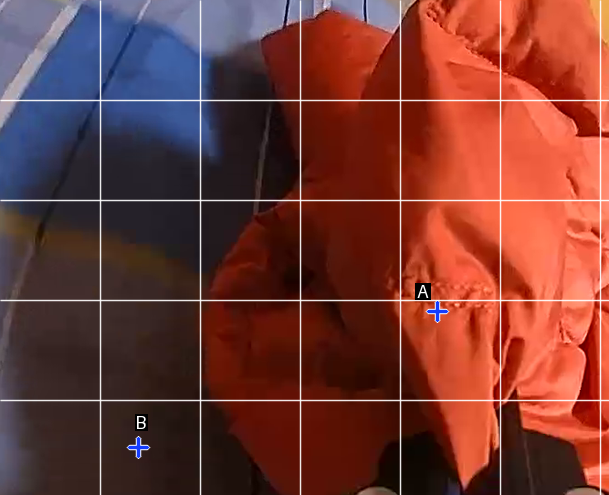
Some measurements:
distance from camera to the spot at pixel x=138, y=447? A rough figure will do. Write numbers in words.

One hundred seventy-eight millimetres

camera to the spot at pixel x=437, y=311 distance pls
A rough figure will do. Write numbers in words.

Ninety-five millimetres

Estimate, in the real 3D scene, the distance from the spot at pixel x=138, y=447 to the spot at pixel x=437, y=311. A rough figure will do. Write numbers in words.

One hundred twenty-nine millimetres

